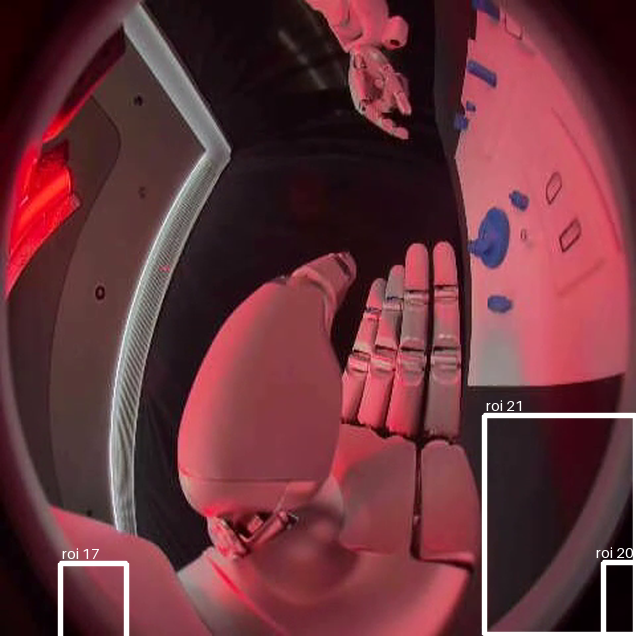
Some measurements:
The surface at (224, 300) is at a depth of 79.5 centimeters.
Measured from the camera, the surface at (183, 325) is 83.7 centimeters away.
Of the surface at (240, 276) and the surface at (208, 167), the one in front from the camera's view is the surface at (240, 276).
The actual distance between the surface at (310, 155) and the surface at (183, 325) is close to 104.4 centimeters.
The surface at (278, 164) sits 92.7 centimeters from the camera.
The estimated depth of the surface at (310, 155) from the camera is 87.3 centimeters.
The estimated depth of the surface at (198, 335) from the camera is 79.4 centimeters.
